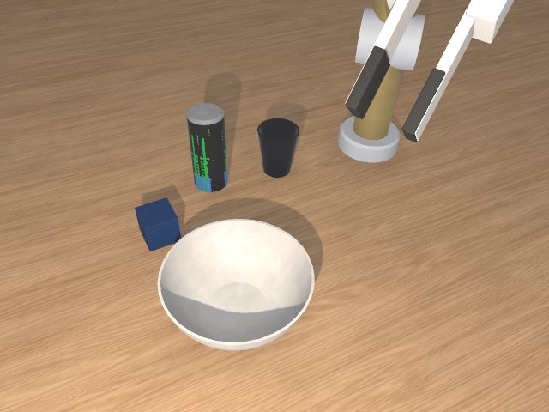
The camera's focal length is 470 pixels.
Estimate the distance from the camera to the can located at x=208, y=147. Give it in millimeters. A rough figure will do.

Roughly 668 millimetres from the viewpoint.

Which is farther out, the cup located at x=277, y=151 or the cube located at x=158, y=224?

The cup, by depth.

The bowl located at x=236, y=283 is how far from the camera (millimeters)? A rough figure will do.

605 millimetres, roughly.

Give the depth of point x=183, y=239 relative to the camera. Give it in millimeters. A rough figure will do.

Maybe 572 millimetres.

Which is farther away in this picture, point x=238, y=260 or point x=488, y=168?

The more distant is point x=488, y=168.

